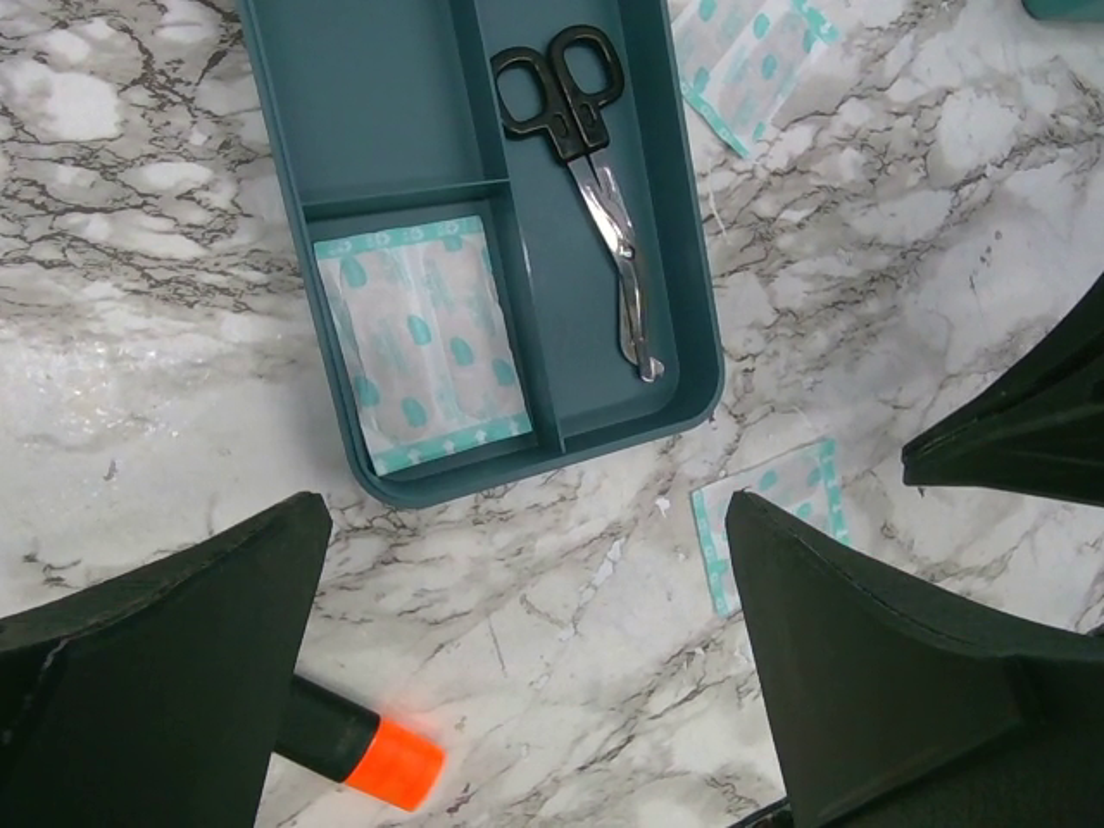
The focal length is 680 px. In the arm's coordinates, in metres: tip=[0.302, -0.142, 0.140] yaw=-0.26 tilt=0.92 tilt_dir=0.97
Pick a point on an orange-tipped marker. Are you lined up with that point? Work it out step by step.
Orange-tipped marker: at (335, 737)
Where the gripper would land if it went straight down: (411, 462)
Error right in the picture ≈ -0.031 m
Error up in the picture ≈ -0.099 m
Picture right, in the arm's axes = (cos(yaw), sin(yaw)) = (cos(-0.26), sin(-0.26)) = (0.966, -0.257)
Picture up, in the arm's axes = (-sin(yaw), cos(yaw)) = (0.257, 0.966)
Move = error right × picture right + error up × picture up = -0.031 × (0.966, -0.257) + (-0.099) × (0.257, 0.966) = (-0.055, -0.088) m
Target = tip + move = (0.302, -0.142) + (-0.055, -0.088) = (0.247, -0.230) m
Distance to move = √((-0.055)² + (-0.088)²) = 0.104 m
Lined up (within 0.02 m)? 0.104 ≥ 0.02, so no
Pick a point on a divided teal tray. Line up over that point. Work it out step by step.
Divided teal tray: at (376, 87)
Where the gripper would land if it went straight down: (411, 462)
Error right in the picture ≈ -0.014 m
Error up in the picture ≈ 0.139 m
Picture right, in the arm's axes = (cos(yaw), sin(yaw)) = (cos(-0.26), sin(-0.26)) = (0.966, -0.257)
Picture up, in the arm's axes = (-sin(yaw), cos(yaw)) = (0.257, 0.966)
Move = error right × picture right + error up × picture up = -0.014 × (0.966, -0.257) + 0.139 × (0.257, 0.966) = (0.022, 0.138) m
Target = tip + move = (0.302, -0.142) + (0.022, 0.138) = (0.324, -0.004) m
Distance to move = √(0.022² + 0.138²) = 0.140 m
Lined up already (within 0.02 m)? 0.140 ≥ 0.02, so no
